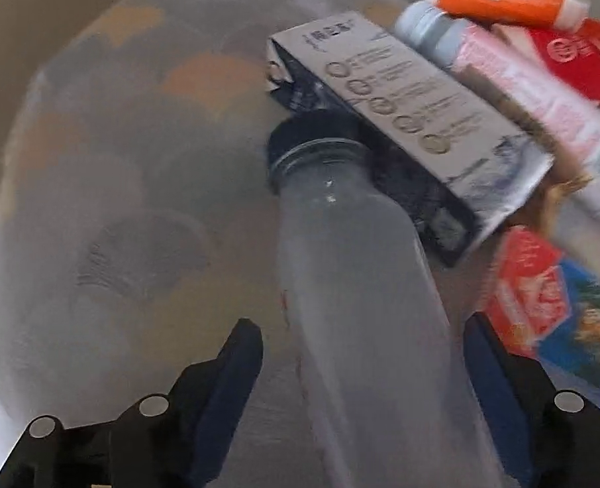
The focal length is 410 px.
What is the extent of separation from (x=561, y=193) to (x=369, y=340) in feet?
0.476

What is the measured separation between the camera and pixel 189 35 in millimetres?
222

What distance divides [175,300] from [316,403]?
0.073m

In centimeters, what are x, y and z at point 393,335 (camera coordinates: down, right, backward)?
(2.4, 2.4, -10.4)

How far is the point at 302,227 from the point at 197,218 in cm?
6.1

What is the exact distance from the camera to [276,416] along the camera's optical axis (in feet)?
0.443

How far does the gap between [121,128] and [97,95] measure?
0.034m

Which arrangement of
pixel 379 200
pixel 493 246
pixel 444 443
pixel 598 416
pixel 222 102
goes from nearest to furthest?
pixel 598 416 < pixel 444 443 < pixel 379 200 < pixel 493 246 < pixel 222 102

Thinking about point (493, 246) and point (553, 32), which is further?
point (553, 32)

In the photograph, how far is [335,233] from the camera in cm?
12.0

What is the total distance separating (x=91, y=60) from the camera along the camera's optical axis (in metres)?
0.208

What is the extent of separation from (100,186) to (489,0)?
267mm

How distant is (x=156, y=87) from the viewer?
20.0cm

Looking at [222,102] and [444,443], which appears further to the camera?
[222,102]

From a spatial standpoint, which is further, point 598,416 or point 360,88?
point 360,88

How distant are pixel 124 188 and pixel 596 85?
0.294m

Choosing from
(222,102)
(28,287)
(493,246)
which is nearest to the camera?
(28,287)

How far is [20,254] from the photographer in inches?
5.98

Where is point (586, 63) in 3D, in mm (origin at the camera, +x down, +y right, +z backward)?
(-124, 193, -208)

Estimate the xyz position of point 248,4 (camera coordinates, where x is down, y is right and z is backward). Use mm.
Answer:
(-161, -41, -242)

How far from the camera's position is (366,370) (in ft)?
0.332

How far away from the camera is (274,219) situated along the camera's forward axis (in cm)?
17.1

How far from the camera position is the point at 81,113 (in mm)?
189
